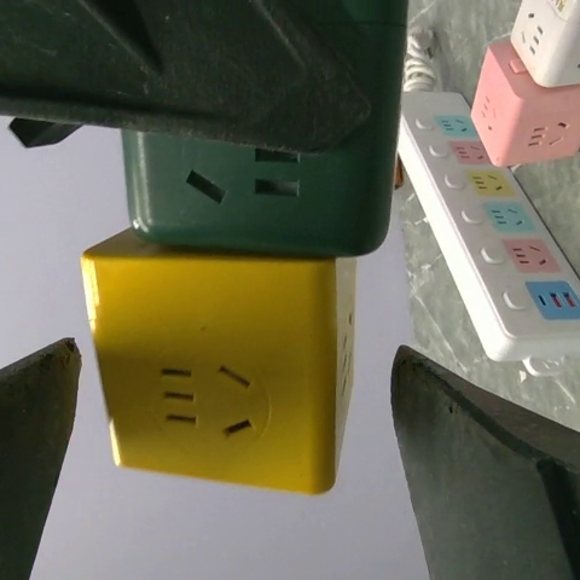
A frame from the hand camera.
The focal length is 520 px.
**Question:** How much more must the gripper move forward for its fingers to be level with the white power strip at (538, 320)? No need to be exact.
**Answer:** 12 centimeters

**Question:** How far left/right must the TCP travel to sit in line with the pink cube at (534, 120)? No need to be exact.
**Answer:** right 18 centimeters

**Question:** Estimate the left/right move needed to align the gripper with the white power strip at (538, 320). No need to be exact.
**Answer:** right 19 centimeters

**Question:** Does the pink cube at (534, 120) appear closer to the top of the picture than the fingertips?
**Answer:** yes

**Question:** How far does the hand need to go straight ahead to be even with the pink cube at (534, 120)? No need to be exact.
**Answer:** 22 centimeters

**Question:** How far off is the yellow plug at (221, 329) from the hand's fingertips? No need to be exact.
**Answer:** 4 centimeters

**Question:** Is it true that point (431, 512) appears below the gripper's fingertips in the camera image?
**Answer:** yes

